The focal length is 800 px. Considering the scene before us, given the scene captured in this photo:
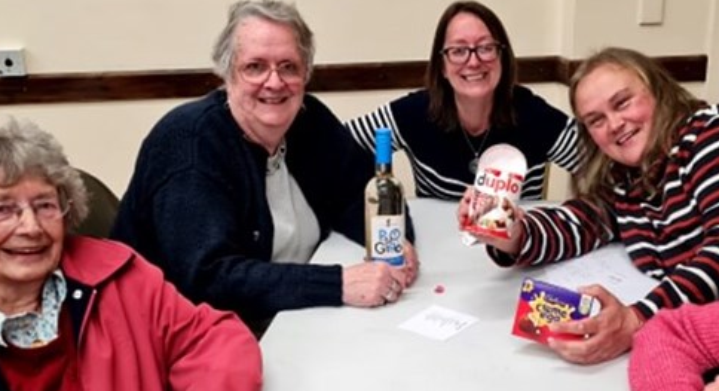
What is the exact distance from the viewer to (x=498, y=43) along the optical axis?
232cm

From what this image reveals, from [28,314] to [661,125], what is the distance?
126 cm

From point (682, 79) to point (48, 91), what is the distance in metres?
2.55

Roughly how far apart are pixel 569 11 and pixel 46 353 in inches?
98.5

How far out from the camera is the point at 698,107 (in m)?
1.68

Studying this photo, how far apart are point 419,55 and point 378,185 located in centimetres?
166

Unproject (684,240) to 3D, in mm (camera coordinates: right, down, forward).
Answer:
(677, 92, 1609)

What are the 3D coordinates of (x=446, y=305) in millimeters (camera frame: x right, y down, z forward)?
(181, 228, 1636)

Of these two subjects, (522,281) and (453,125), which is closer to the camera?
(522,281)

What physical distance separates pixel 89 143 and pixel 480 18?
68.5 inches

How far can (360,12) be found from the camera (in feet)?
10.6

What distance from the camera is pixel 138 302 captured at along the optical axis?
141 centimetres

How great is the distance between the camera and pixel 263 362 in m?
1.42

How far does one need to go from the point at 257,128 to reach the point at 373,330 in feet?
1.96

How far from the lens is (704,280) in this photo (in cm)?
144

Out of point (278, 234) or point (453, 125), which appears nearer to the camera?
point (278, 234)

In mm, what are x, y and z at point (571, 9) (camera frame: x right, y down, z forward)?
(851, -745, 3179)

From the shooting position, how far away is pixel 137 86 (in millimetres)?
3229

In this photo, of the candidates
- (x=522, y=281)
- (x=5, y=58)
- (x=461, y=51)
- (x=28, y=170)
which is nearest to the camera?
(x=28, y=170)

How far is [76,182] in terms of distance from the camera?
4.77ft

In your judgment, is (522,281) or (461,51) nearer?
(522,281)

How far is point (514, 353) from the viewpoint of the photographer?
4.61 ft

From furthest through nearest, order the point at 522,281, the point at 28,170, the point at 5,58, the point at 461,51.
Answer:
1. the point at 5,58
2. the point at 461,51
3. the point at 522,281
4. the point at 28,170
